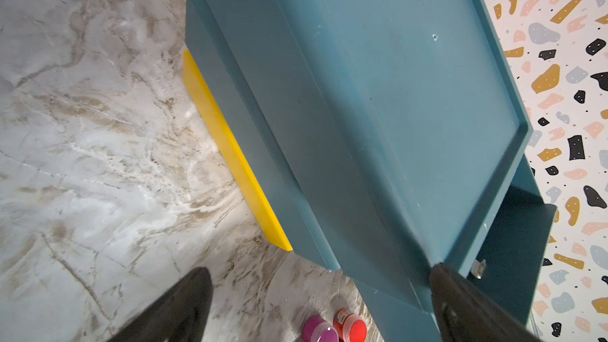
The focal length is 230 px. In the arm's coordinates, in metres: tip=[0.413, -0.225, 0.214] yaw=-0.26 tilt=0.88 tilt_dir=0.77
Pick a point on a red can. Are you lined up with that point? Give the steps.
Red can: at (349, 325)
Where the gripper would land if it went straight down: (228, 234)
Error right in the picture: about 0.151 m
Error up in the picture: about -0.108 m
Picture right, in the arm's axes = (cos(yaw), sin(yaw)) = (cos(-0.26), sin(-0.26)) = (0.966, -0.257)
Picture up, in the arm's axes = (-sin(yaw), cos(yaw)) = (0.257, 0.966)
Move = error right * picture right + error up * picture up = 0.151 * (0.966, -0.257) + (-0.108) * (0.257, 0.966) = (0.118, -0.143) m
Goal = tip + move = (0.413, -0.225) + (0.118, -0.143) = (0.531, -0.368) m
Length of the move = sqrt(0.118^2 + (-0.143)^2) = 0.185 m
Lined up (within 0.02 m)? 0.185 >= 0.02, so no
